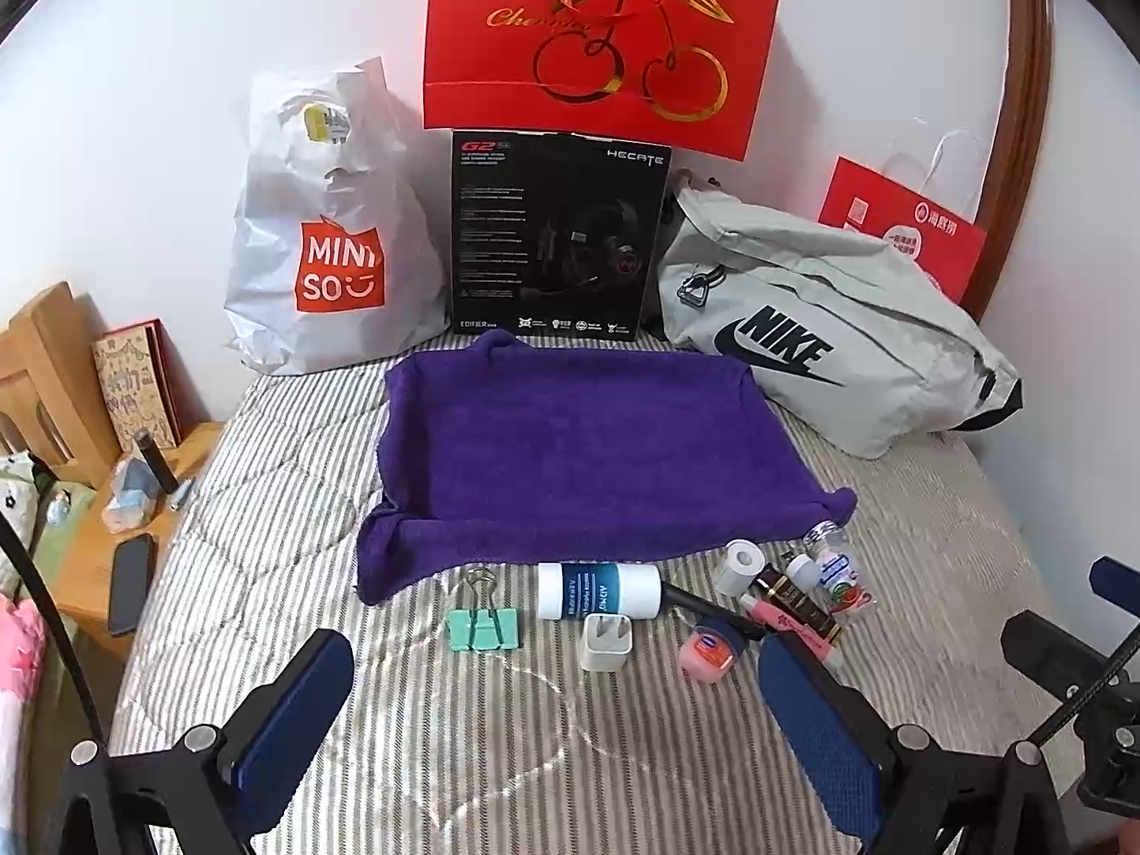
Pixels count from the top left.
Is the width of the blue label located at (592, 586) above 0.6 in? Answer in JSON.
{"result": true}
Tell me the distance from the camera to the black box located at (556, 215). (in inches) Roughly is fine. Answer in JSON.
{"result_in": 17}
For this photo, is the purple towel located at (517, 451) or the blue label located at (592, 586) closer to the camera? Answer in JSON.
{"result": "blue label"}
